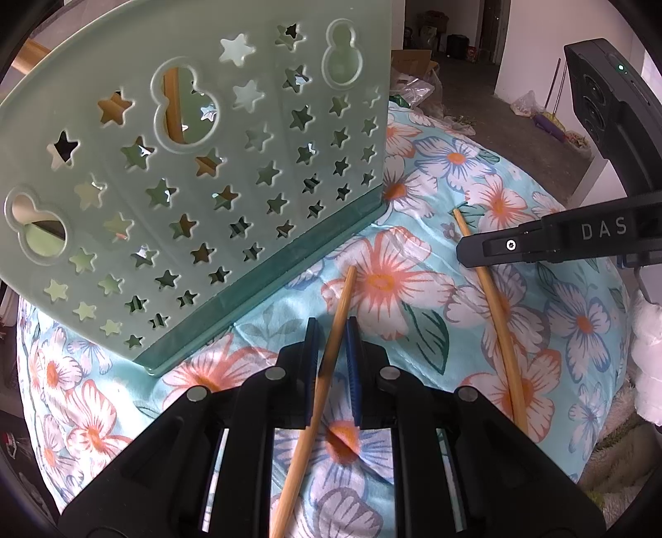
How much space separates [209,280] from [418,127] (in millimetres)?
222

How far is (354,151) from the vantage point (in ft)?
0.38

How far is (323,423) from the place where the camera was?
97 mm

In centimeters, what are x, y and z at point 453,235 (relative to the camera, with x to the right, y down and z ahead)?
(7.8, -1.8, 15.1)

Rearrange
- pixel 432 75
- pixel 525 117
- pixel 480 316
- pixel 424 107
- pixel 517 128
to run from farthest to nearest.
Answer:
1. pixel 525 117
2. pixel 517 128
3. pixel 424 107
4. pixel 432 75
5. pixel 480 316

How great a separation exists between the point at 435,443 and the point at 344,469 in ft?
0.20

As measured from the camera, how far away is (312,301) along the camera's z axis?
0.13 metres

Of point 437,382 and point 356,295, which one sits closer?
point 437,382

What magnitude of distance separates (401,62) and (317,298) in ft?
3.65

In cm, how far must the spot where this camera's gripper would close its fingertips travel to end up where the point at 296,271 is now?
3.6

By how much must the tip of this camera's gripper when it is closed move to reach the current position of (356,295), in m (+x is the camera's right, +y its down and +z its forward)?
(0.013, -0.018, 0.001)

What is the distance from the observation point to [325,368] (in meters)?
0.11

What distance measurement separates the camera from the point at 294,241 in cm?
12.8

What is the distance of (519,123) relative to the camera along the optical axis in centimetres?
136.6

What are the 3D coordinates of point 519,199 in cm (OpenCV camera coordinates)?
(15.9, -5.5, 16.9)

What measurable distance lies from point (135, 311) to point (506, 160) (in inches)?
11.87

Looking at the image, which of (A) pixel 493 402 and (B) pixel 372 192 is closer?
(A) pixel 493 402

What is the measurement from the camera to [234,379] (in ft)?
0.34

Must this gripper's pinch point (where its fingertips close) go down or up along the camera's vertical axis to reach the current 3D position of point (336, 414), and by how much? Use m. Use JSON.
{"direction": "down", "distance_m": 0.032}

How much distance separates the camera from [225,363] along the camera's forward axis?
0.11 m

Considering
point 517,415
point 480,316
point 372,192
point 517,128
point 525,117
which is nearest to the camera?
point 517,415

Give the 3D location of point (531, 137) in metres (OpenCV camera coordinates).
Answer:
(1.462, -0.927, 1.256)

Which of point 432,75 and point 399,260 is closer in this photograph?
point 399,260

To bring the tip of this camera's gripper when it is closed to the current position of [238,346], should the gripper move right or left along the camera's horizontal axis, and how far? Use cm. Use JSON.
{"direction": "left", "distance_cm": 4.5}

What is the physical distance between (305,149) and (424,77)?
129.3 cm

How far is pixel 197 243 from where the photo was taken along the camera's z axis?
0.09 m

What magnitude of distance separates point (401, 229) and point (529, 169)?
1.44 m
